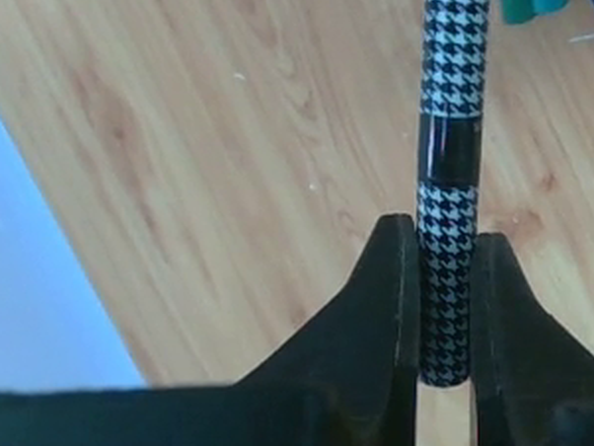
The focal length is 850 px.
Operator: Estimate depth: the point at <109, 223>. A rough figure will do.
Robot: Roughly 0.61 metres
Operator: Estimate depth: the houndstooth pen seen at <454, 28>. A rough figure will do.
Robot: Roughly 0.11 metres
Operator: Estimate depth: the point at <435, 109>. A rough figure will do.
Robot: Roughly 0.12 metres
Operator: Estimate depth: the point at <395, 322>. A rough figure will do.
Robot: Roughly 0.10 metres
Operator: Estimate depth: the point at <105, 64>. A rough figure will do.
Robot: Roughly 0.51 metres
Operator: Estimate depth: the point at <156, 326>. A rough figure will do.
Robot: Roughly 0.63 metres
